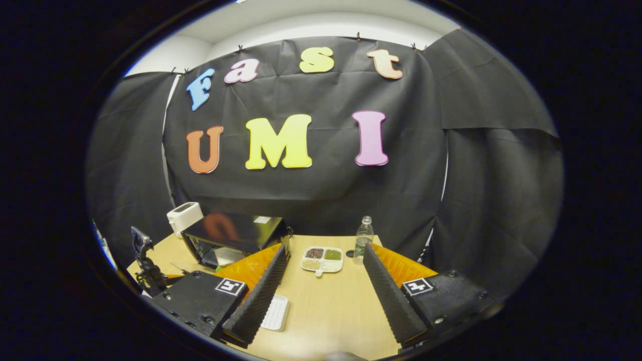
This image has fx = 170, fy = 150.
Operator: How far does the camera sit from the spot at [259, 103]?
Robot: 69.9 cm
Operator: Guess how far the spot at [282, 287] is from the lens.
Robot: 40.2 cm
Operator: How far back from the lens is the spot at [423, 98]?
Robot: 62.9 cm
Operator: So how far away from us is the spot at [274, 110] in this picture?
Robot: 71.1 cm
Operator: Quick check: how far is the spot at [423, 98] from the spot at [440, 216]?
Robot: 75.5 cm
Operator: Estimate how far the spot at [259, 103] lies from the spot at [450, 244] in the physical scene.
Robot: 132.5 cm
